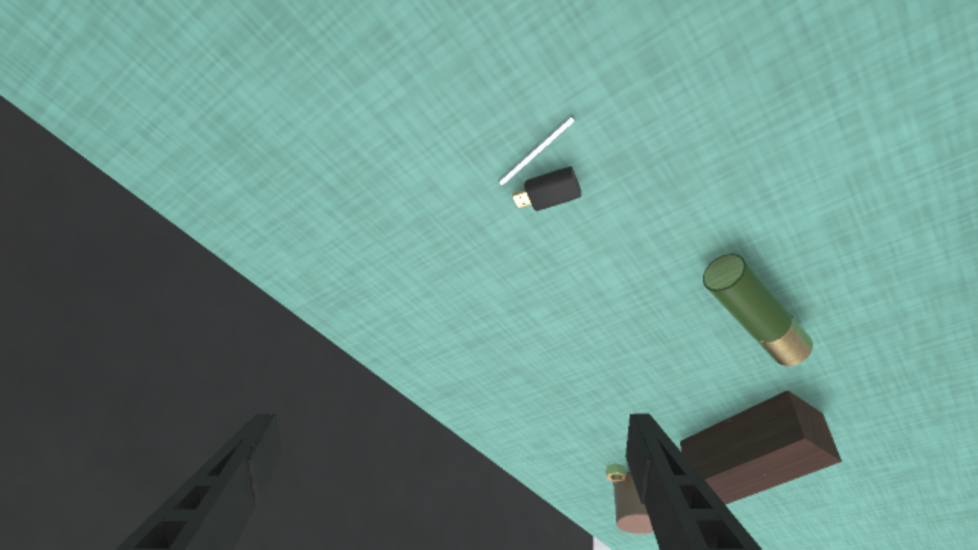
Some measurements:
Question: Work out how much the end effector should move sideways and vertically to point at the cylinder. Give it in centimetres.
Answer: About 10.8cm to the right and 19.4cm down.

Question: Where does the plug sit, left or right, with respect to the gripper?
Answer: Should be right.

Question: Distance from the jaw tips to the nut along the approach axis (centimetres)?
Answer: Still 19.1cm.

